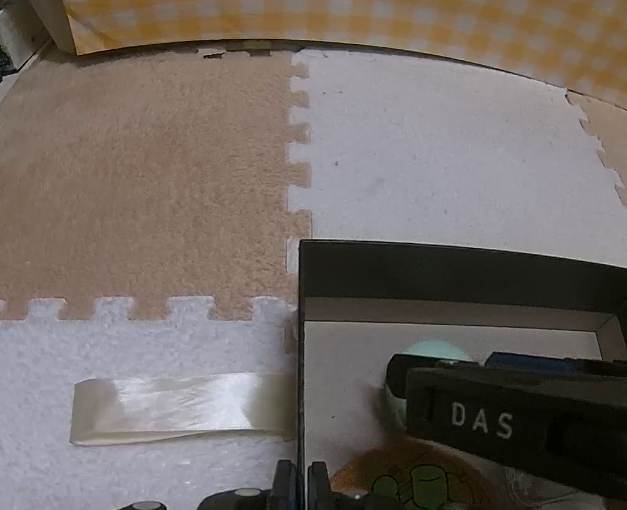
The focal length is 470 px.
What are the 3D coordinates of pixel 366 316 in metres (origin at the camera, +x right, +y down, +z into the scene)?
(0.028, 0.033, 0.245)

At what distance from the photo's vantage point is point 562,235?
12.24 inches

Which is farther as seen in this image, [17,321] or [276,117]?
[276,117]

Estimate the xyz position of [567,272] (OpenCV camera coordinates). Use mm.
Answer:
(130, 3, 214)

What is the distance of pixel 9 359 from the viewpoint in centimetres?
22.5

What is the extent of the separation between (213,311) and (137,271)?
0.187 feet

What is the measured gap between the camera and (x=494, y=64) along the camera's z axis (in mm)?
437

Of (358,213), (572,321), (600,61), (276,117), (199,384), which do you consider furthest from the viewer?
(600,61)

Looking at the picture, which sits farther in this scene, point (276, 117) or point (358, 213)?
point (276, 117)

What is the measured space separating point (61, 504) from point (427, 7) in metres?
0.472

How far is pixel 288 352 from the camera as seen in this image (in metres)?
0.239

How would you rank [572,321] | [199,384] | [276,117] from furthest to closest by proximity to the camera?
[276,117]
[572,321]
[199,384]

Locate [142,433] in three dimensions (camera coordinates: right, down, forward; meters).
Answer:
(-0.084, 0.084, 0.202)

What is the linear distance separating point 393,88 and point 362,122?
66 millimetres

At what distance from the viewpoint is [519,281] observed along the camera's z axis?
22.0 cm

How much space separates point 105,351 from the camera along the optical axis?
23.3cm

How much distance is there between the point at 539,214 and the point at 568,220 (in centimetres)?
2.7

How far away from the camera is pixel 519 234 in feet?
1.004

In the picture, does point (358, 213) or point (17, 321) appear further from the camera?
point (358, 213)

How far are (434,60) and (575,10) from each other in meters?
0.158

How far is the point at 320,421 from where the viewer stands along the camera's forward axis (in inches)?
8.50

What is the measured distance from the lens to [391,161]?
0.337 meters

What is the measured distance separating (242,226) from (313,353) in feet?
0.320
